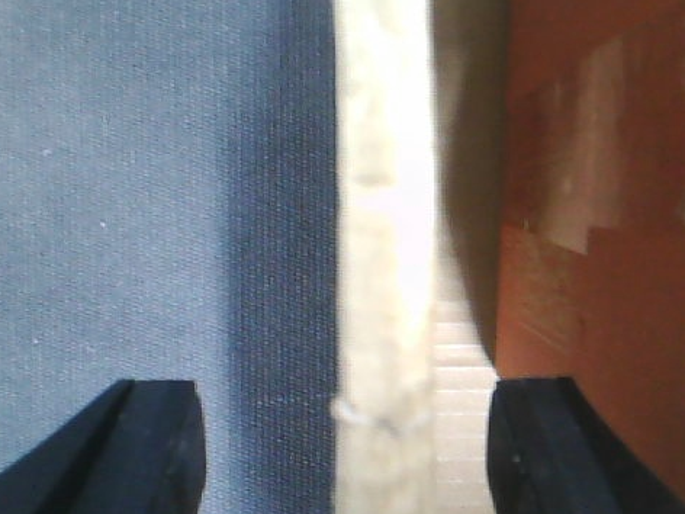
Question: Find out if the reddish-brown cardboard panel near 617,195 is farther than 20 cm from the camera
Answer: nope

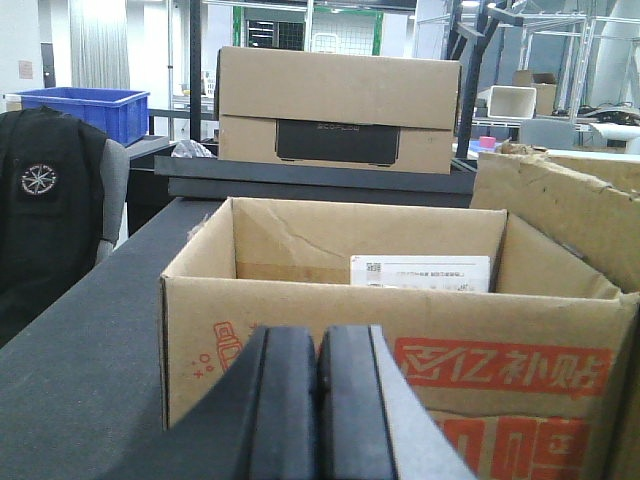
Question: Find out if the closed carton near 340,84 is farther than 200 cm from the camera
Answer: nope

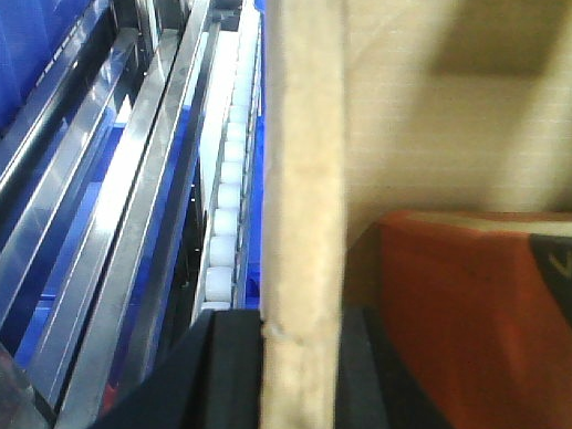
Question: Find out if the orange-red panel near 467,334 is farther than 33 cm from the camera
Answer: nope

